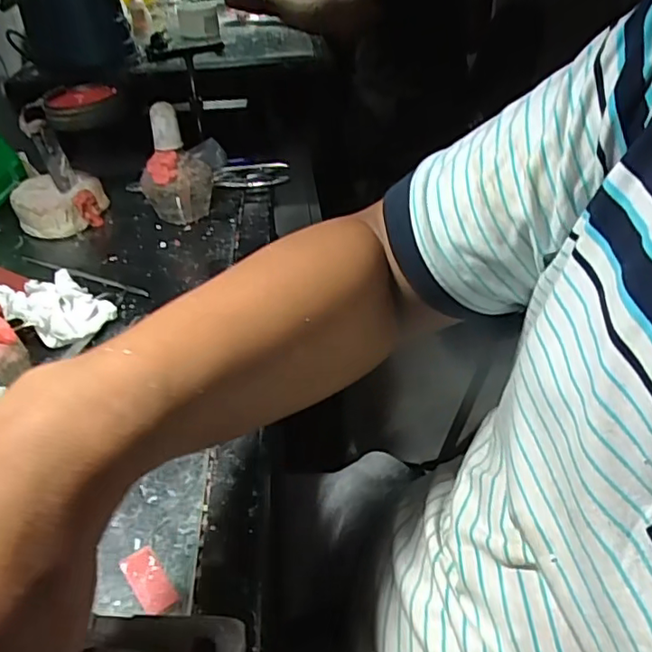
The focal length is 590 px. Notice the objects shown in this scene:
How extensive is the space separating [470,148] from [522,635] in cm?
24.7

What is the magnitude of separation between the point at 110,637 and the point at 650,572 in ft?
0.715

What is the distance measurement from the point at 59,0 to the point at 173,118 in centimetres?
65.2

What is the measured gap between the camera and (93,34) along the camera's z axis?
106.4 cm

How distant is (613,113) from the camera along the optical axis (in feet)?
0.856

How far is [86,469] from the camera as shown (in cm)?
19.2

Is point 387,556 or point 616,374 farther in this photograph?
point 387,556

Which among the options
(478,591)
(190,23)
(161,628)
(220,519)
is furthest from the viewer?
(190,23)

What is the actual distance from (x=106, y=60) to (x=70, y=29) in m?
0.073

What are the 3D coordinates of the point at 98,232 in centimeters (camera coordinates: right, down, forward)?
(-24.3, -10.0, 63.0)

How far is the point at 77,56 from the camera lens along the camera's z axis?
1076mm

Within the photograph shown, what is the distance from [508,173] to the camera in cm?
29.5

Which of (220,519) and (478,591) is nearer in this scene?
(478,591)

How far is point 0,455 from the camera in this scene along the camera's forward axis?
0.184 meters

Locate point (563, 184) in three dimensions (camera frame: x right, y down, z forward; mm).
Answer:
(114, -68, 278)

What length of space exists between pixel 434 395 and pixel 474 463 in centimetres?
103.0

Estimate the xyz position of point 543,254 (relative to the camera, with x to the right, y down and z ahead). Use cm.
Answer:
(11.1, -3.7, 29.7)

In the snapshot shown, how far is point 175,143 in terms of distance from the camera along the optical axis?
0.593 metres

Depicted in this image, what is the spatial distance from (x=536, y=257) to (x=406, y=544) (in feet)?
0.604

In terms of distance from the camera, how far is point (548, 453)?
261 millimetres

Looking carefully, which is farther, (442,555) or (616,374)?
(442,555)

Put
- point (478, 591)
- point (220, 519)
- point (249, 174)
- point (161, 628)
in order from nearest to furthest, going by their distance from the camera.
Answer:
point (161, 628)
point (478, 591)
point (220, 519)
point (249, 174)

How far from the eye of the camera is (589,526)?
229 millimetres
